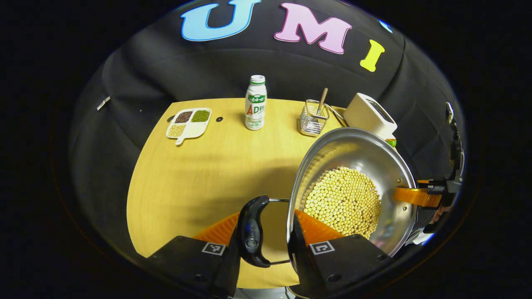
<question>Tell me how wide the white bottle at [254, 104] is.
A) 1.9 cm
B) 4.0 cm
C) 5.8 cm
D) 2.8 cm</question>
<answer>C)</answer>
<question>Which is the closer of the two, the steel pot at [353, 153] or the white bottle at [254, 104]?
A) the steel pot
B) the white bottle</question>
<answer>A)</answer>
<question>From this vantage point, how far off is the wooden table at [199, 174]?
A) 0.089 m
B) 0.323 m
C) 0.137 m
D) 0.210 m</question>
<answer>B)</answer>
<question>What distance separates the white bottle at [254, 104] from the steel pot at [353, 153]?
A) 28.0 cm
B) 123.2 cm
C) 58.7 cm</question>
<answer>A)</answer>
